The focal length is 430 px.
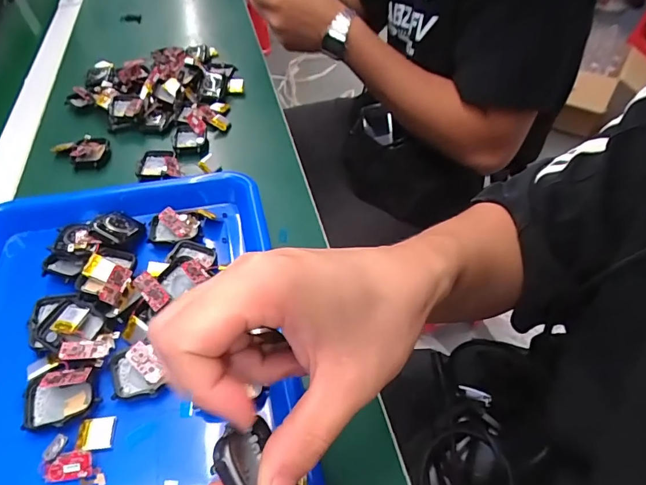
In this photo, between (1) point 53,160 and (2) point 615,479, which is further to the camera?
(1) point 53,160

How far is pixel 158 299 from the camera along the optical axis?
30.5 centimetres

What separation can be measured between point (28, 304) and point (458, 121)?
1.588 feet

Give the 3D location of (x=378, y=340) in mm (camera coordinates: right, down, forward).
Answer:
(22, 40, 177)

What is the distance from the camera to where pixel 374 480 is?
9.99 inches

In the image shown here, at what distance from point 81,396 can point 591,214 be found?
35.3cm

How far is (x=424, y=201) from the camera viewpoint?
0.673 m

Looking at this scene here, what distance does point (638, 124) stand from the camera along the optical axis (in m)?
0.276

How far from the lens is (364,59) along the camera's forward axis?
1.755 feet

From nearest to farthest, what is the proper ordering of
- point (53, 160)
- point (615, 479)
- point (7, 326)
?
1. point (615, 479)
2. point (7, 326)
3. point (53, 160)

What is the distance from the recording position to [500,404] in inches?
17.88

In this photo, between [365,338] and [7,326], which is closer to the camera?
[365,338]

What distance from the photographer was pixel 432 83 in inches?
20.97

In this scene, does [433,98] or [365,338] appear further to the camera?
[433,98]

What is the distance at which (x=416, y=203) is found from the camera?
672 millimetres

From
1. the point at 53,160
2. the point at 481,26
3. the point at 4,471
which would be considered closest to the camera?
the point at 4,471

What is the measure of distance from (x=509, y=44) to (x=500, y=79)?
36mm

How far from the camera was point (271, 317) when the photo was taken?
159 millimetres

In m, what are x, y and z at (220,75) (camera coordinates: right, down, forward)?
(-0.136, -0.220, 0.554)

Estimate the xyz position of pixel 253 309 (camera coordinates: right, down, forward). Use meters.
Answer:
(-0.026, 0.024, 0.155)

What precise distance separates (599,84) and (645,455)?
152.3cm

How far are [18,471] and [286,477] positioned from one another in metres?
0.200

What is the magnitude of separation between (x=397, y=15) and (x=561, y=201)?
0.498 meters
